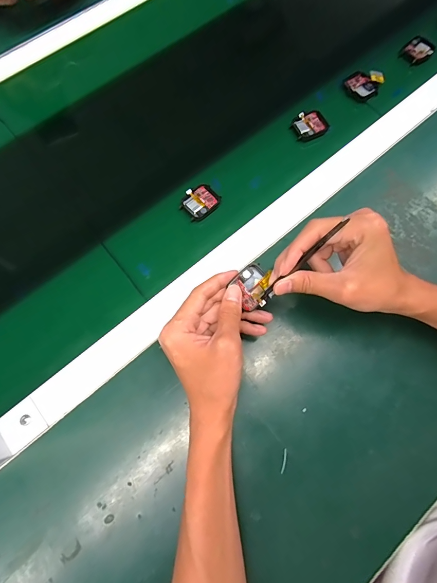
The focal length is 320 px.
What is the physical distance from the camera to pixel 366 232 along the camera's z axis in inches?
10.62

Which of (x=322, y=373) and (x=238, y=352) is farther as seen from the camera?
(x=322, y=373)

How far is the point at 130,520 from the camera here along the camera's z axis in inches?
11.95

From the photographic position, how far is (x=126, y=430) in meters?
0.329

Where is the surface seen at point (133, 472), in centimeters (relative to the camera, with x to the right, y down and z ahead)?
(-8.3, 17.7, 31.7)

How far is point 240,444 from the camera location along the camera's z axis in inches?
12.82

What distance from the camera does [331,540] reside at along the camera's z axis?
0.986 feet

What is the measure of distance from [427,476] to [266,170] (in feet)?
1.256

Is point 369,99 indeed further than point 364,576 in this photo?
Yes

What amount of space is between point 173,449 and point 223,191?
300 mm

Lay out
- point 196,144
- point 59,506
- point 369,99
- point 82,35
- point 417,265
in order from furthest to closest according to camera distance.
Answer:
point 196,144
point 82,35
point 369,99
point 417,265
point 59,506

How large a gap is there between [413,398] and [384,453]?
0.208 feet

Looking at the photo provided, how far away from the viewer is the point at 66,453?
31.9 centimetres

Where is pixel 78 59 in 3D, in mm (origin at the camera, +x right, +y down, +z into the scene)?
(-248, -409, 572)

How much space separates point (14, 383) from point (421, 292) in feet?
1.371

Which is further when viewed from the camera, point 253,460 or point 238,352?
point 253,460

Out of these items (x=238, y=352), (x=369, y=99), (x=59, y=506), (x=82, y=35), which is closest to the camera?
(x=238, y=352)

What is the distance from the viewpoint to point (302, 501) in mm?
310

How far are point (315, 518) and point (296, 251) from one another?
25.2 centimetres

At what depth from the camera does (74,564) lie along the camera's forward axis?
293 millimetres

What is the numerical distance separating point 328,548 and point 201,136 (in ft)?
5.183

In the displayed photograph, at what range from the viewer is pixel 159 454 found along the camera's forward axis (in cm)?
32.2

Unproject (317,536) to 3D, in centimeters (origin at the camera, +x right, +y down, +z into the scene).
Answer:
(9.2, 22.8, 30.1)
